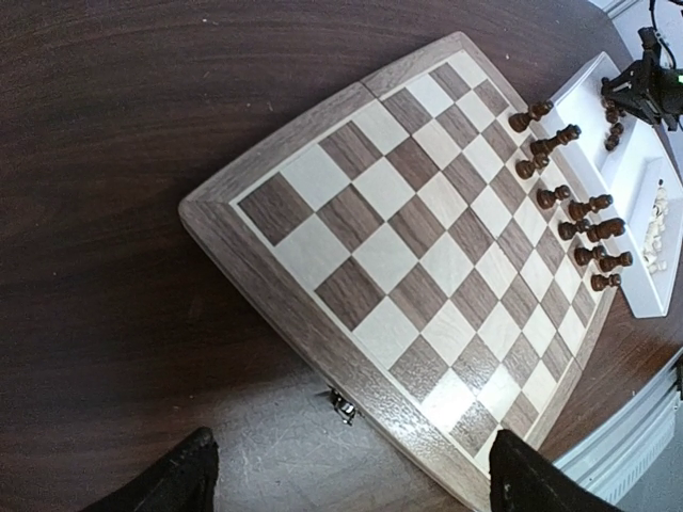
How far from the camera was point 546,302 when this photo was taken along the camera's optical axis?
0.810 ft

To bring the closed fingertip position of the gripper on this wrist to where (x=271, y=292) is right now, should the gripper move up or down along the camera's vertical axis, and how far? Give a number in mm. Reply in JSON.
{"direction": "up", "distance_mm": 40}

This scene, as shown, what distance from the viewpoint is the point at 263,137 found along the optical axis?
0.714 feet

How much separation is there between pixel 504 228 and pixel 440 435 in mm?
148

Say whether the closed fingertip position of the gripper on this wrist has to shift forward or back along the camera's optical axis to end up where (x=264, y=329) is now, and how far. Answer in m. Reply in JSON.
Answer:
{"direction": "forward", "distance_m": 0.107}

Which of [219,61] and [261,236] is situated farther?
[219,61]

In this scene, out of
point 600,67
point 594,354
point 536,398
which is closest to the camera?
point 536,398

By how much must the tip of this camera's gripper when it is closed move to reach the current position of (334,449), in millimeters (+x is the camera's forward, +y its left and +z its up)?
(108, 11, -59)

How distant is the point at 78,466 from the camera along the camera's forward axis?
14.6 centimetres

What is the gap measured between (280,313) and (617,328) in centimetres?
36.4

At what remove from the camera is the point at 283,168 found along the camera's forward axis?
0.193 m

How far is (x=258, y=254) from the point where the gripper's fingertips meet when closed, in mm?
117

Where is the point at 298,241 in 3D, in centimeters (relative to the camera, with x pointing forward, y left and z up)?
(19.0, 2.8, 1.3)

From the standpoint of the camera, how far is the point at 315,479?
0.194 metres

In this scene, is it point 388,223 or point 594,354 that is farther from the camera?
point 594,354

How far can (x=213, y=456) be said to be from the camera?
92mm

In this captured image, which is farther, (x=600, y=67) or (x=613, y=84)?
(x=600, y=67)

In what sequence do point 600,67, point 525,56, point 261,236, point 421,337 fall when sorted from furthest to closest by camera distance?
point 600,67, point 525,56, point 421,337, point 261,236

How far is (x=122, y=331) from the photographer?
0.171 metres

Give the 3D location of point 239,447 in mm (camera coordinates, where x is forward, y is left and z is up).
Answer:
(183, 64, -104)

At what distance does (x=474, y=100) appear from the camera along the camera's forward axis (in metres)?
0.256

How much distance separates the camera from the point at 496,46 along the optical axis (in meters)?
0.325

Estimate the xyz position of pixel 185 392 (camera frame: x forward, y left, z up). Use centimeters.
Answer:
(17.8, 9.3, -7.0)

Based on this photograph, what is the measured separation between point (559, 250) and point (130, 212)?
0.311 m

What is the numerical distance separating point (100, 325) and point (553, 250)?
0.321m

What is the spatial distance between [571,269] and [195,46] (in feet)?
1.125

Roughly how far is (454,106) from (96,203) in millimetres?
254
